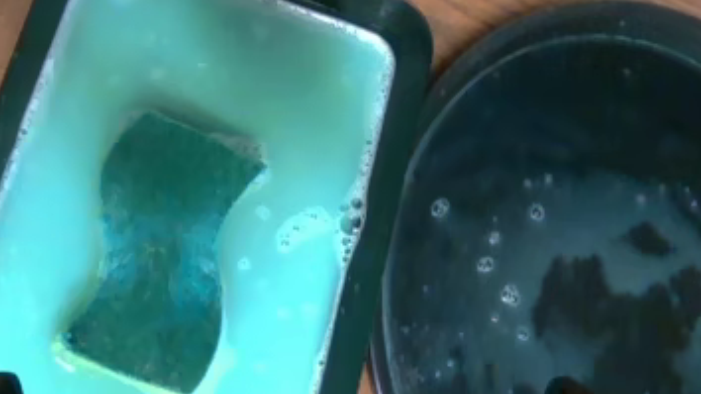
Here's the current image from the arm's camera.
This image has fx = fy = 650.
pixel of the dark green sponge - (x=163, y=254)
